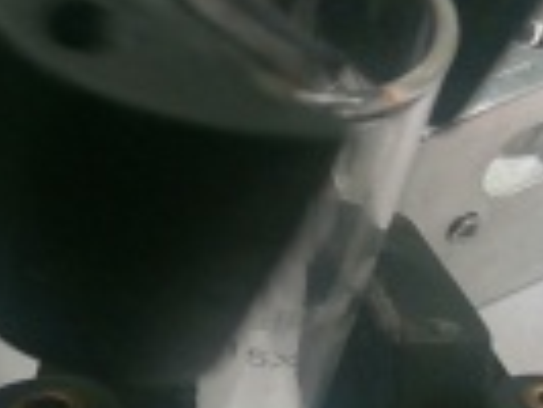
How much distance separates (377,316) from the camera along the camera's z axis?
9.4cm

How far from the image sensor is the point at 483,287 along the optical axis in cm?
22.6

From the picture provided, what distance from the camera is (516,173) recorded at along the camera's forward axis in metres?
0.202

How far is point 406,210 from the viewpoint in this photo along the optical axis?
188 mm

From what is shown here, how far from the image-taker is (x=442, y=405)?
90 millimetres

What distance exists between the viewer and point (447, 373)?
0.294 feet
